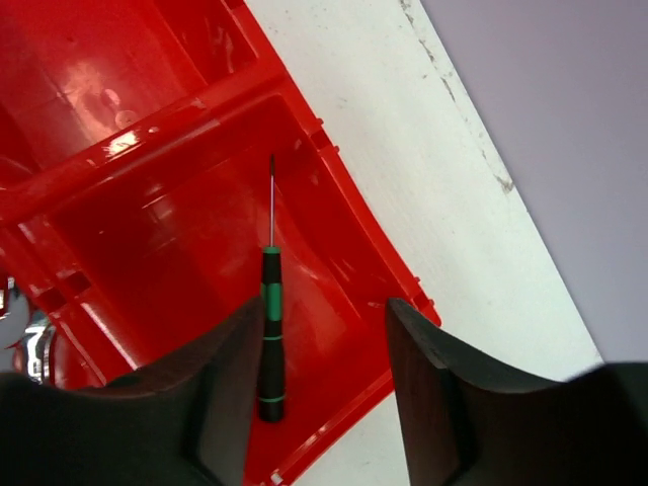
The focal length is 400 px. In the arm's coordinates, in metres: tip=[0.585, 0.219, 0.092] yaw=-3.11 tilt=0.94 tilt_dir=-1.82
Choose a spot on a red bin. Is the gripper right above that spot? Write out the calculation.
Red bin: at (354, 234)
Where the gripper would land: (275, 294)
Offset right in the image ≈ 0.029 m
Offset up in the image ≈ 0.031 m
Image right, in the arm's axes = (cos(yaw), sin(yaw)) = (cos(-3.11), sin(-3.11)) = (-1.000, -0.032)
Image up, in the arm's axes = (-sin(yaw), cos(yaw)) = (0.032, -1.000)
Move = offset right × image right + offset up × image up = 0.029 × (-1.000, -0.032) + 0.031 × (0.032, -1.000) = (-0.028, -0.032) m
New position = tip + move = (0.585, 0.219) + (-0.028, -0.032) = (0.557, 0.187) m
Distance to move = √((-0.028)² + (-0.032)²) = 0.043 m
Lined up (within 0.02 m)? 0.043 ≥ 0.02, so no
